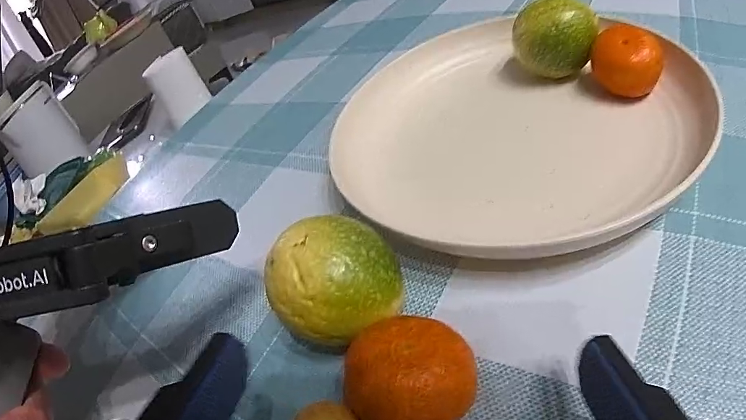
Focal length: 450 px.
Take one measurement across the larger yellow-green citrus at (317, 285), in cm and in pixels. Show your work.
Real size ≈ 4.7 cm
Endpoints: (275, 313), (386, 242)
Size in the image = √((386 - 275)² + (313 - 242)²) = 132 px
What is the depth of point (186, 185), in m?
0.312
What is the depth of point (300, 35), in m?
0.475
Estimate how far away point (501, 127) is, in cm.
23.0
